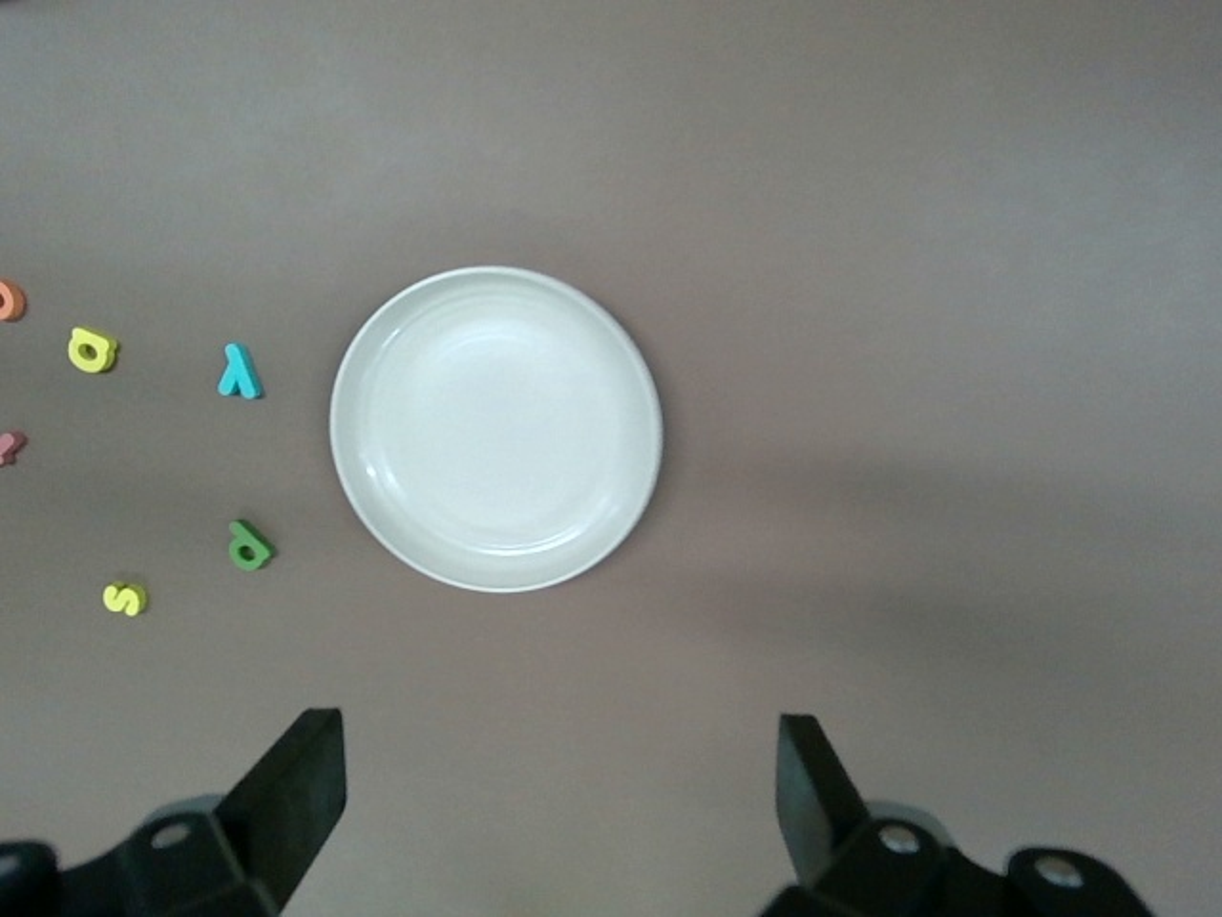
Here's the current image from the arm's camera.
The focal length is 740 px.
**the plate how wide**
199 millimeters

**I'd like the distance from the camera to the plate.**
460 millimeters

